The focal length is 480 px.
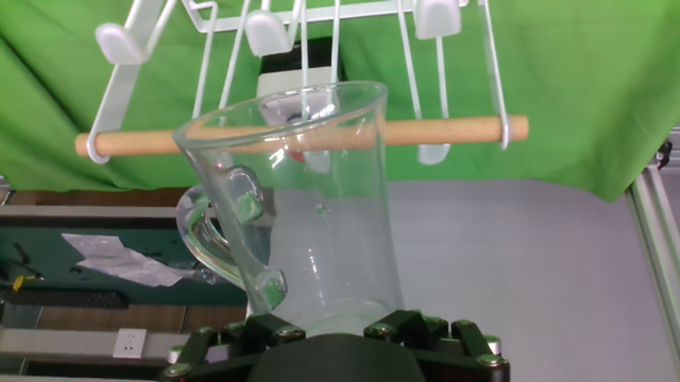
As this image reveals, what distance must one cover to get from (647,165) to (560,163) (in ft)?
0.287

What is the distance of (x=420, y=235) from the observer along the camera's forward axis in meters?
0.720

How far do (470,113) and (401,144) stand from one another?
0.857 feet

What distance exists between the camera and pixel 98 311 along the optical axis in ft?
4.609

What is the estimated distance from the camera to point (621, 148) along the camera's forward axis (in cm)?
49.4

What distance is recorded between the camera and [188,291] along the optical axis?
46.84 inches

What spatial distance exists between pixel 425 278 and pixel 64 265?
858mm

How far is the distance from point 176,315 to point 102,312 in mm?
221

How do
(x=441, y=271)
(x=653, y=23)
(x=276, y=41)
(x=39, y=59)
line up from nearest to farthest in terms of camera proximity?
(x=276, y=41)
(x=653, y=23)
(x=39, y=59)
(x=441, y=271)

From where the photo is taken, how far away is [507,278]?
0.677 m

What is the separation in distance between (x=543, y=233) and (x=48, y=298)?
1208mm

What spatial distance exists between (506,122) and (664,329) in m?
0.354

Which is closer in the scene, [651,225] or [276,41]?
[276,41]

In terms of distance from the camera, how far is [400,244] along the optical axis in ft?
2.345

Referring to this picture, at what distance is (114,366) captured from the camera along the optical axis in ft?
4.379

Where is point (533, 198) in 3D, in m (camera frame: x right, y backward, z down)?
(0.289, -0.729, 0.019)

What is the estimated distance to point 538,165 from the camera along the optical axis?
0.559 metres

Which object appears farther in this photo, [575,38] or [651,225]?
[651,225]

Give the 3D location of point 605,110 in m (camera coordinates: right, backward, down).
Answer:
(0.262, -0.483, -0.076)

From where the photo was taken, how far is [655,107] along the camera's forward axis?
1.465ft

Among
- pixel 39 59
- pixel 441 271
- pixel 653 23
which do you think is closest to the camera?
pixel 653 23

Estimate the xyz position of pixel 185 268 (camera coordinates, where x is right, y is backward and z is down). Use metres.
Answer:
(-0.355, -1.081, 0.185)

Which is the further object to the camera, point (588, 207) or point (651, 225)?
point (588, 207)
